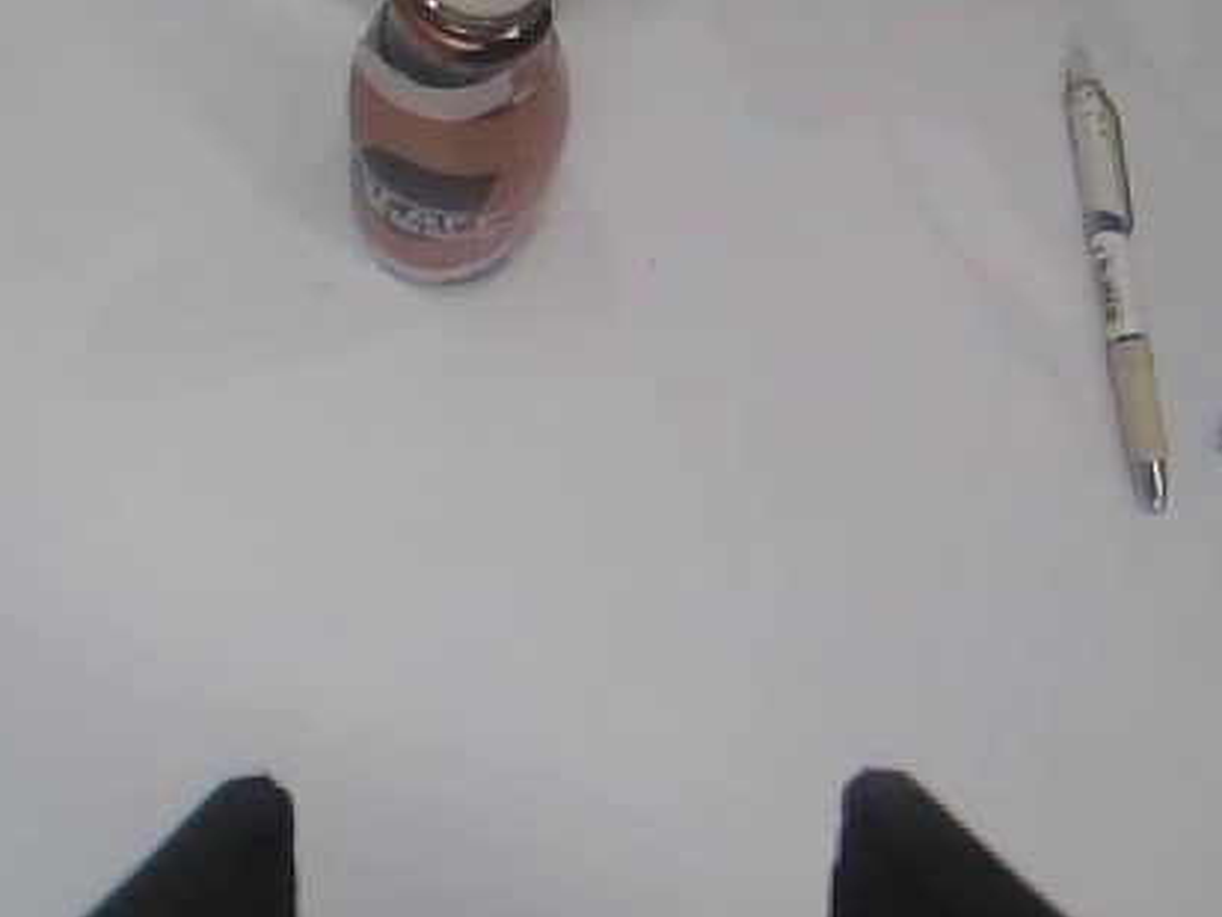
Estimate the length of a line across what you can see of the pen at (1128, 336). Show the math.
True size ≈ 15.3 cm
Opposite edges: (1081, 47), (1157, 513)
Size in pixels = √((1157 - 1081)² + (513 - 47)²) = 472 px
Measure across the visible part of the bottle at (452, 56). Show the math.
True size ≈ 4.9 cm
Opposite edges: (357, 56), (562, 56)
Size in pixels = 562 - 357 = 205 px
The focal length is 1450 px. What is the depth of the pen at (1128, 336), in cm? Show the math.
Distance from the camera = focal length × true size / size in pixels = 1450 × 15.3 / 472 = 47.0 cm
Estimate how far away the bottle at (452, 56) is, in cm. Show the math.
Distance from the camera = focal length × true size / size in pixels = 1450 × 4.9 / 205 = 34.7 cm
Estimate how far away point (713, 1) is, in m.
0.465
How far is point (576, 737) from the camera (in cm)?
42.6
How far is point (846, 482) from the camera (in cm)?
44.6
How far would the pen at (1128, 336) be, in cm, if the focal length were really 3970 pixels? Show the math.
Distance from the camera = focal length × true size / size in pixels = 3970 × 15.3 / 472 = 128.7 cm
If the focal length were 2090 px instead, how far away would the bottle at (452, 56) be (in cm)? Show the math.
Distance from the camera = focal length × true size / size in pixels = 2090 × 4.9 / 205 = 50.0 cm
